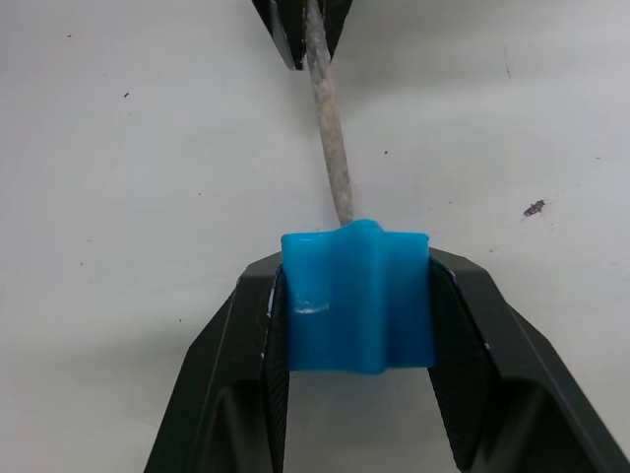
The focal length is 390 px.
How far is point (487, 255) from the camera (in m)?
0.11
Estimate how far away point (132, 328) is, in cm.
10.1
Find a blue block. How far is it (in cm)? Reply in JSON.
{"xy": [357, 296], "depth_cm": 7.7}
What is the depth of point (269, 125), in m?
0.12
